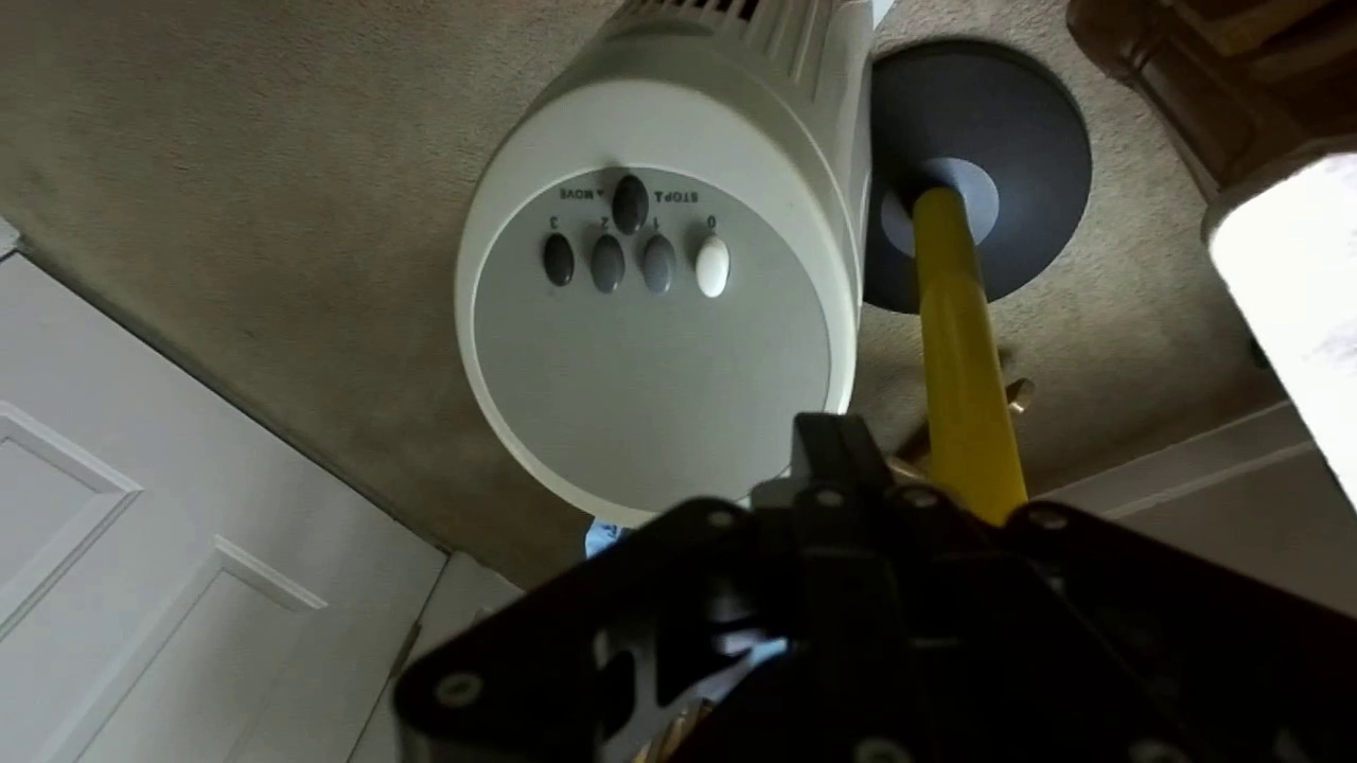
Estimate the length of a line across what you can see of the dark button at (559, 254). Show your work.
True span ~ 1.7 cm
Edge pixels: (559, 233), (559, 285)
Apparent span = 285 - 233 = 52 px
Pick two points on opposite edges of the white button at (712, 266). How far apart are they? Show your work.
True span ~ 1.9 cm
Edge pixels: (712, 235), (712, 297)
Apparent span = 297 - 235 = 62 px
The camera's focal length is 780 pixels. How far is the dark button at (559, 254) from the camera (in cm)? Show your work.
Distance = focal length * true span / apparent span = 780 * 1.7 / 52 = 25.5 cm
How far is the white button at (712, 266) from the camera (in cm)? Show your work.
Distance = focal length * true span / apparent span = 780 * 1.9 / 62 = 23.9 cm
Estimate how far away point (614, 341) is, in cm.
27.1
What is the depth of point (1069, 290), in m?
1.006
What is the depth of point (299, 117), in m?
1.071
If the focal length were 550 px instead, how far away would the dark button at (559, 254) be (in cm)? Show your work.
Distance = focal length * true span / apparent span = 550 * 1.7 / 52 = 18.0 cm
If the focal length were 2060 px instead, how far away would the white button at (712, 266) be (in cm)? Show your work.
Distance = focal length * true span / apparent span = 2060 * 1.9 / 62 = 63.1 cm
